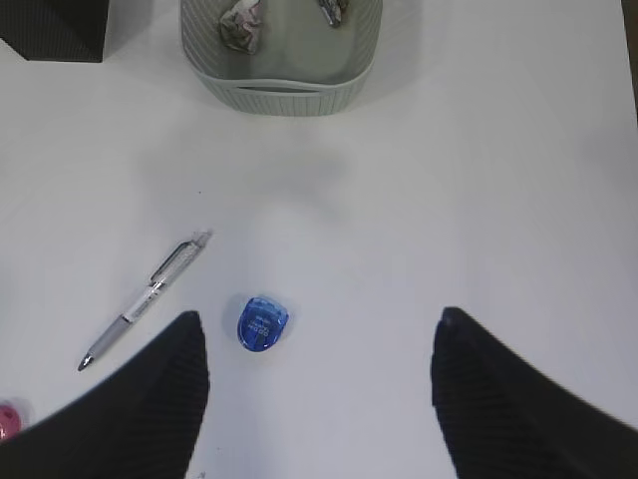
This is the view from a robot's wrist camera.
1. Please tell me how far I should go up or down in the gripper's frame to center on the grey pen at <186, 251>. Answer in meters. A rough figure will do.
It's 0.12m down in the gripper's frame.
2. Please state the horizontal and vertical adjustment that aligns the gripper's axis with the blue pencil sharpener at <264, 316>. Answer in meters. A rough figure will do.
Go 0.04m to the left and 0.16m down.
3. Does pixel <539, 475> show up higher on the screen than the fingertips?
No.
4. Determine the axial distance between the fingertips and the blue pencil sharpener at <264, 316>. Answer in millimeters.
Approximately 234mm.
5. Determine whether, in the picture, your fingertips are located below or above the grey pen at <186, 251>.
In the picture, the fingertips are below the grey pen at <186, 251>.
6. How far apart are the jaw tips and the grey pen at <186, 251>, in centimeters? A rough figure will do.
That's about 32cm.
